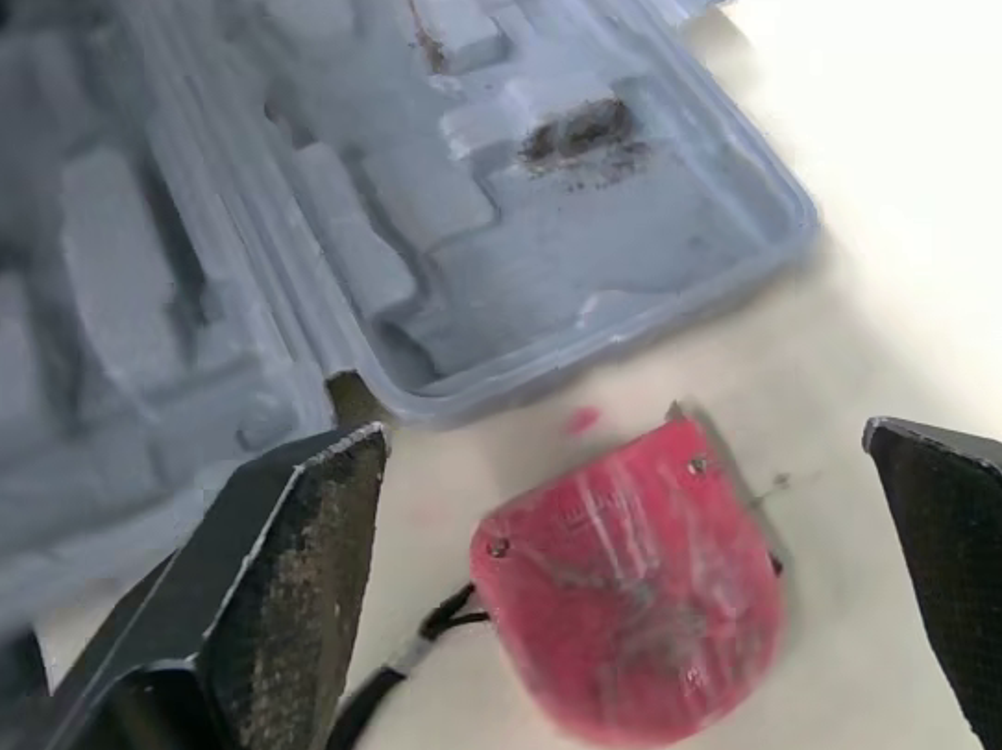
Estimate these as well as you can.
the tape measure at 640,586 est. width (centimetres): 5.9
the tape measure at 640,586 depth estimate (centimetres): 15.0
